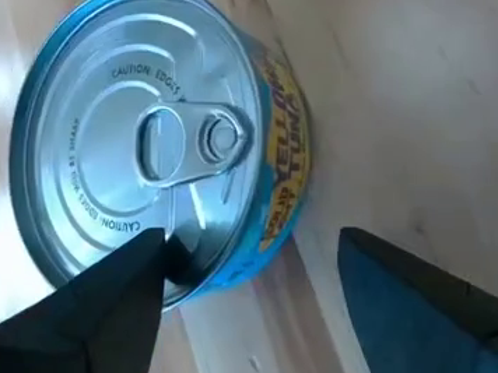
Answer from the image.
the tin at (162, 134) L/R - left
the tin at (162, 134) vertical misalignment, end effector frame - up 1 in
